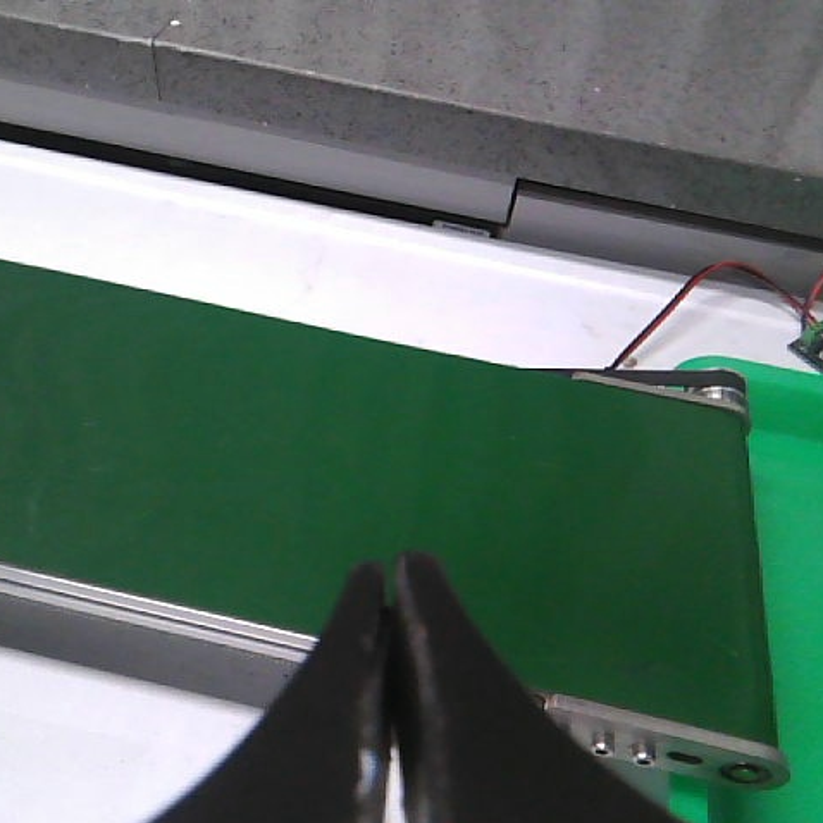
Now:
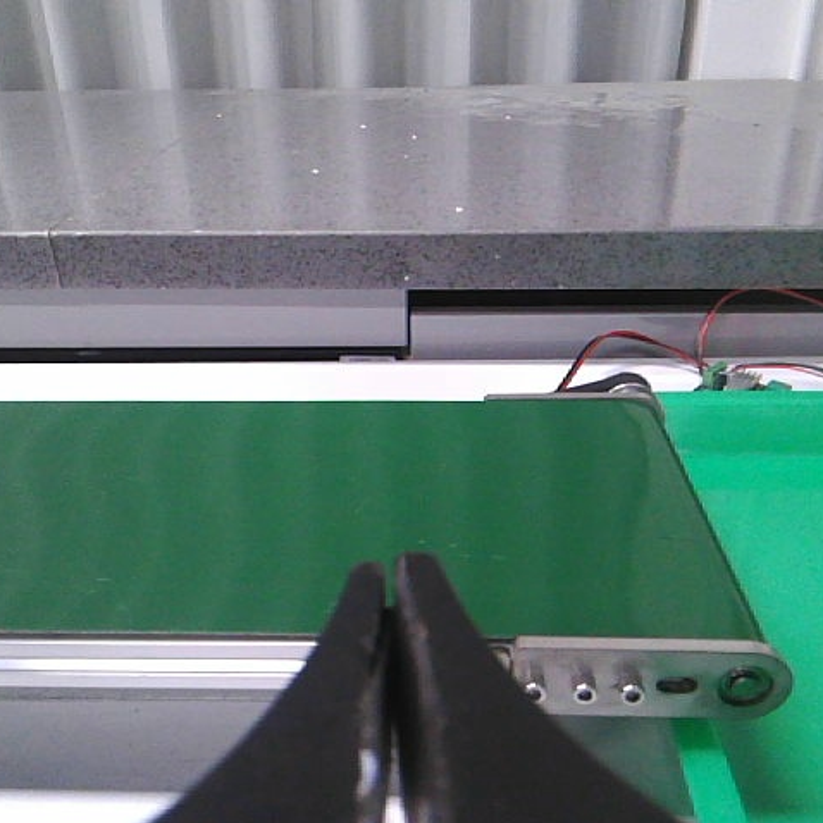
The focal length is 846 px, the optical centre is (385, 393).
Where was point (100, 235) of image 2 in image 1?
[206, 55]
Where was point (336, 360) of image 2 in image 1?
[429, 226]
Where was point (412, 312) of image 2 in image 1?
[518, 193]
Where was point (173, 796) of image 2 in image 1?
[229, 702]
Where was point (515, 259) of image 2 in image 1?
[644, 171]
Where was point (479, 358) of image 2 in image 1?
[577, 252]
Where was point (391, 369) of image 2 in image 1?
[484, 250]
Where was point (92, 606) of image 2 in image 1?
[179, 566]
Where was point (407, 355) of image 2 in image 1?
[502, 232]
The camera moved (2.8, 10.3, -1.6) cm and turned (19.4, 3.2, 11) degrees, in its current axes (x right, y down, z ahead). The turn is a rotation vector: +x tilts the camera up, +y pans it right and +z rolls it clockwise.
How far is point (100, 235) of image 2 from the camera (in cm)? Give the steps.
Match in image 1: (206, 55)
Lens distortion: small
Without the rotation = (206, 55) rotated by (-19.4, -3.2, -11) degrees = (137, 396)
Shift in y = 396 - 235 = 161 px
Pixels from centre = 396 - 393 = 3 px
Depth = (focal length * move down - pixels from centre * move ahead) / shift = (846 * 10.3 - 3 * (-1.6)) / 161 = (8713.8 - (-4.8)) / 161 = 8718.6 / 161 = 54.2 cm
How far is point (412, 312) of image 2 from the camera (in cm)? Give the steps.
Match in image 1: (518, 193)
Lens distortion: small
Without the rotation = (518, 193) rotated by (-19.4, -3.2, -11) degrees = (455, 466)
Shift in y = 466 - 312 = 154 px
Pixels from centre = 466 - 393 = 73 px
Depth = (focal length * move down - pixels from centre * move ahead) / shift = (846 * 10.3 - 73 * (-1.6)) / 154 = (8713.8 - (-116.8)) / 154 = 8830.6 / 154 = 57.3 cm
